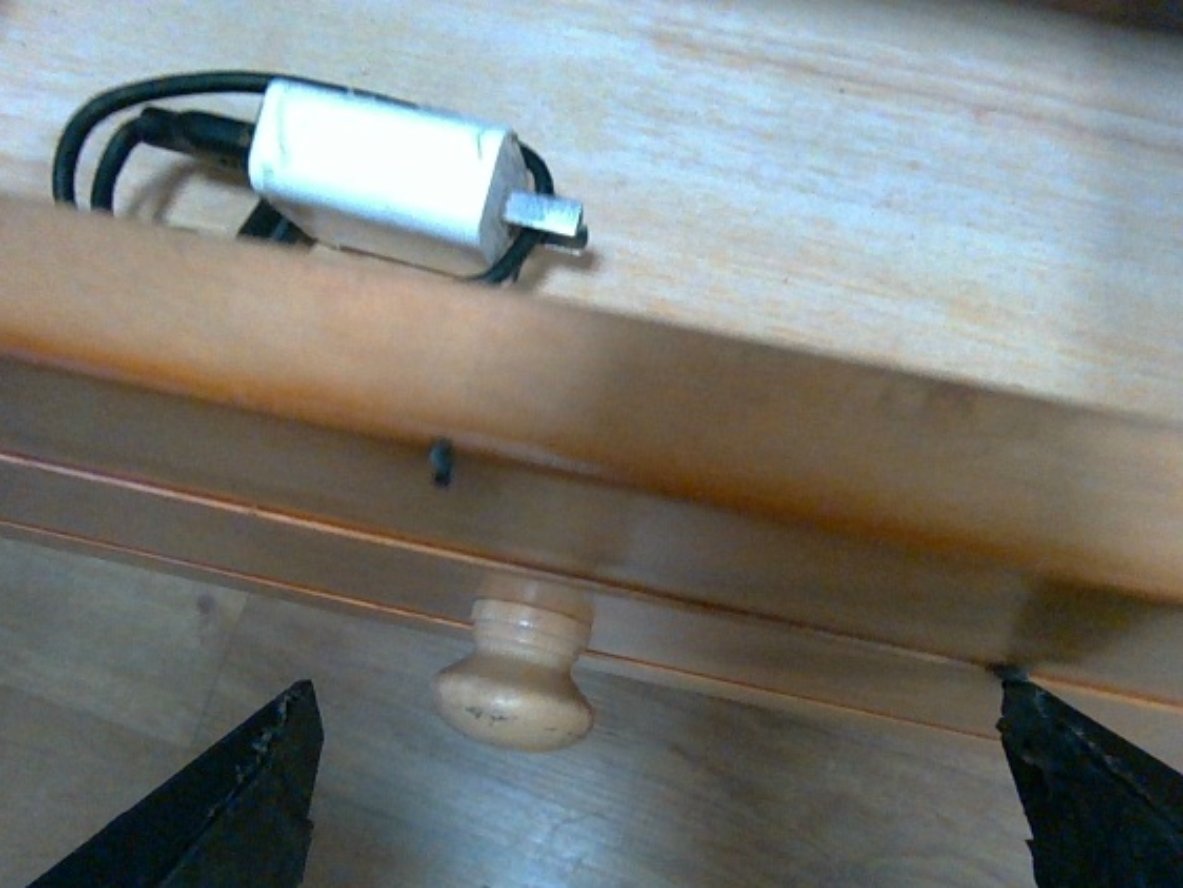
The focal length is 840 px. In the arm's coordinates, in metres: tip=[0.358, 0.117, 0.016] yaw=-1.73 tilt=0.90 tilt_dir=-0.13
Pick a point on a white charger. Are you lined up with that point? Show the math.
White charger: pixel (390, 209)
Spot straight below the gripper: (610, 813)
Offset right in the image ≈ -0.042 m
Offset up in the image ≈ 0.085 m
Image right, in the arm's axes = (cos(yaw), sin(yaw)) = (cos(-1.73), sin(-1.73)) = (-0.159, -0.987)
Image up, in the arm's axes = (-sin(yaw), cos(yaw)) = (0.987, -0.159)
Move = offset right * image right + offset up * image up = -0.042 * (-0.159, -0.987) + 0.085 * (0.987, -0.159) = (0.091, 0.028) m
Goal = tip + move = (0.358, 0.117) + (0.091, 0.028) = (0.449, 0.145) m
Distance to move = sqrt(0.091^2 + 0.028^2) = 0.095 m
Lined up (within 0.02 m)? 0.095 >= 0.02, so no
